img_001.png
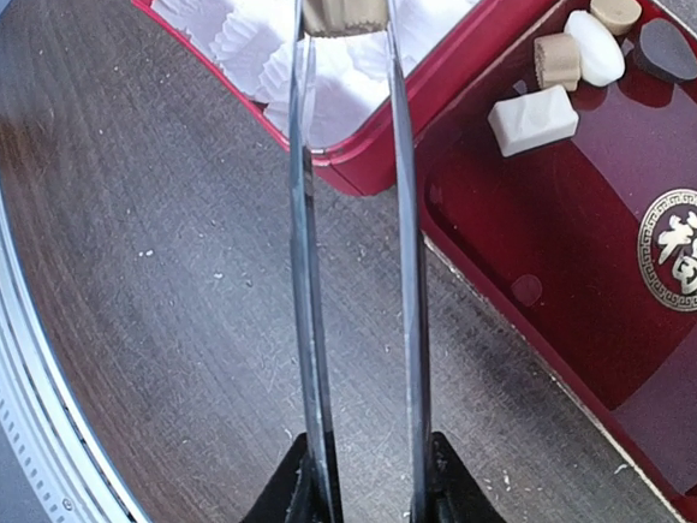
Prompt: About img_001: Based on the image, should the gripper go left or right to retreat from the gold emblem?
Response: Left

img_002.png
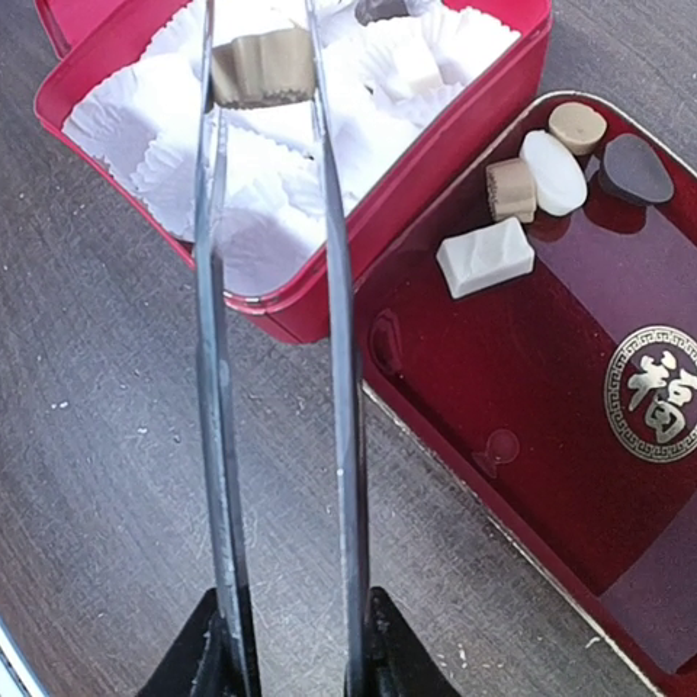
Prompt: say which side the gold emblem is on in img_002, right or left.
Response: Right

